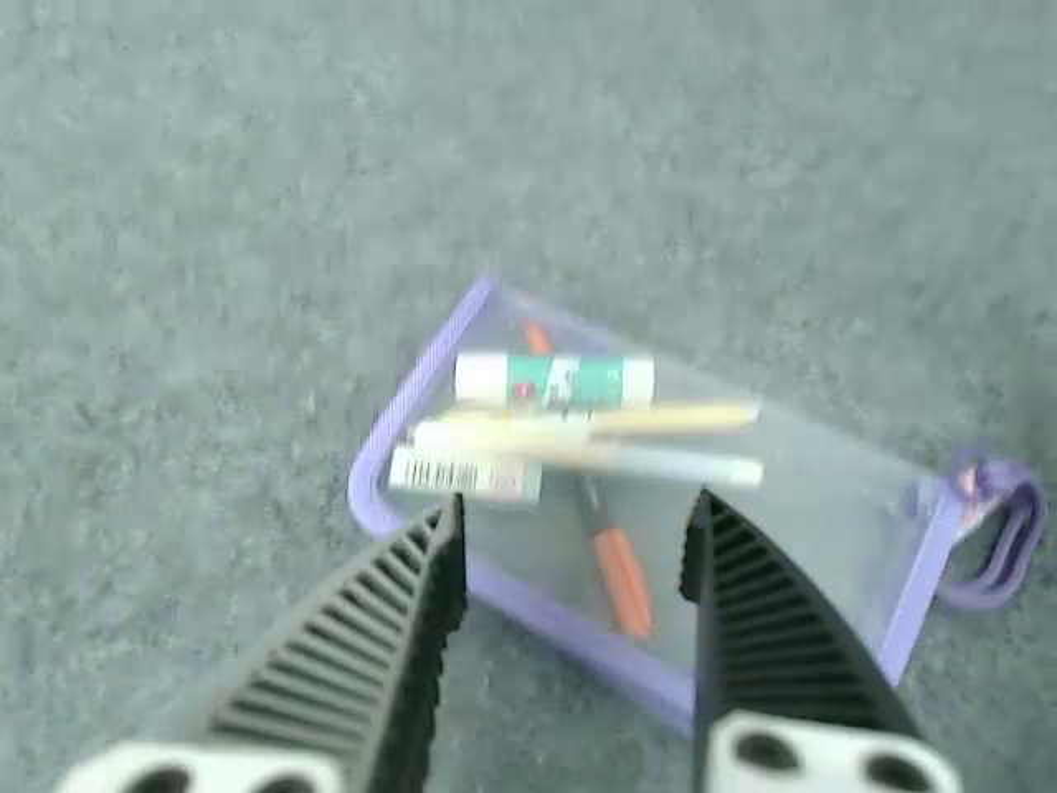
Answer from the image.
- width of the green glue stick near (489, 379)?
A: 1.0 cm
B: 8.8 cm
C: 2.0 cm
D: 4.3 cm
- C: 2.0 cm
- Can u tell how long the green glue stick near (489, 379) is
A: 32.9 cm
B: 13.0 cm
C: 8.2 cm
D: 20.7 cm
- C: 8.2 cm
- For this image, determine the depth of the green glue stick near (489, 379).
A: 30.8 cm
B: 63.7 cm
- A: 30.8 cm
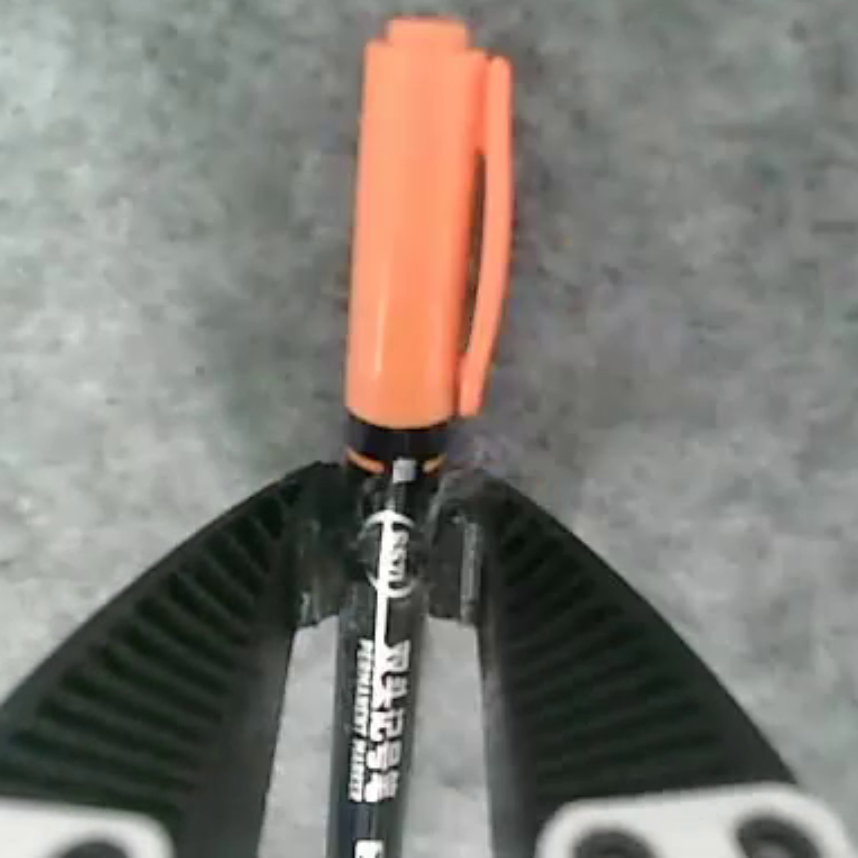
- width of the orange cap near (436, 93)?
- 1.6 cm
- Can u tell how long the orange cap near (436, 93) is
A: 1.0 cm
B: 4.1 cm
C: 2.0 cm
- B: 4.1 cm
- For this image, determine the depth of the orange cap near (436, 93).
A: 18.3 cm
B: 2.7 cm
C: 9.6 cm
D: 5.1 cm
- C: 9.6 cm
